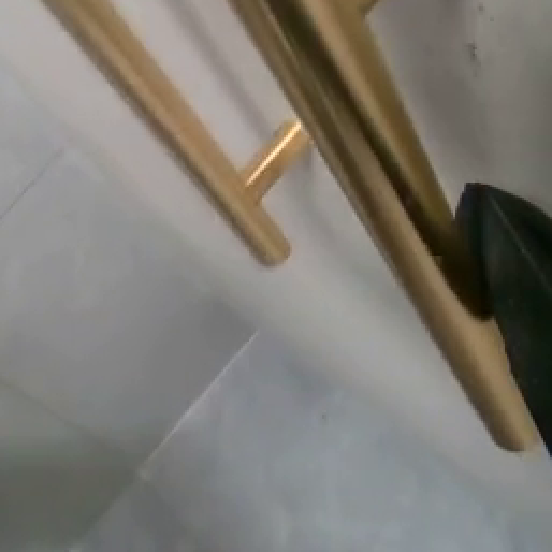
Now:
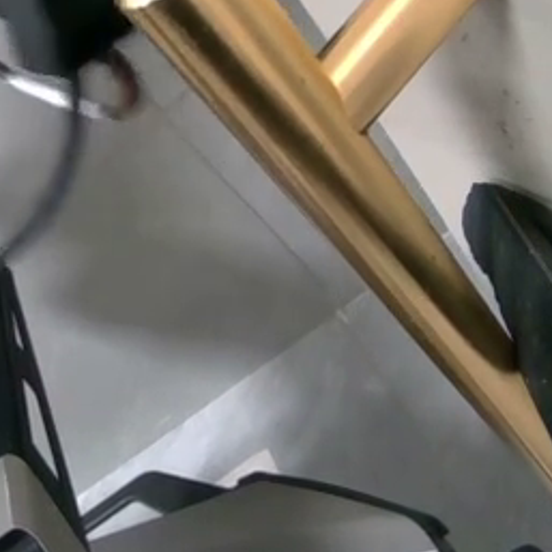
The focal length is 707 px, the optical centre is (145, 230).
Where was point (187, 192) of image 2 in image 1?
out of view
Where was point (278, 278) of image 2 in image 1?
[64, 465]
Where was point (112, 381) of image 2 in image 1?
out of view
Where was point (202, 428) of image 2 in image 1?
out of view
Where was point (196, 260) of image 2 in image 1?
out of view
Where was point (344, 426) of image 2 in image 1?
out of view
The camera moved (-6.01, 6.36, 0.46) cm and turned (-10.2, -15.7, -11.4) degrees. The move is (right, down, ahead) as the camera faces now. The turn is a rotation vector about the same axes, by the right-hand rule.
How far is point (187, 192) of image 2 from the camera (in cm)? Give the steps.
Match in image 1: out of view, so can't triangulate
Estimated depth ≈ 71.1 cm
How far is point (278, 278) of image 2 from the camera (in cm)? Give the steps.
Match in image 1: (64, 465)
Lens distortion: small
With the camera's turn undone = (64, 465) rotated by (10.2, 15.7, 11.4) degrees = (227, 331)
Disparity in y = 331 - 278 = 53 px
Pixels from centre = 331 - 230 = 101 px
Depth = (focal length · move down - pixels from centre · move ahead) / disparity = (707 · 6.36 - 101 · 0.46) / 53 = (4496.52 - 46.46) / 53 = 4450.06 / 53 = 84.0 cm
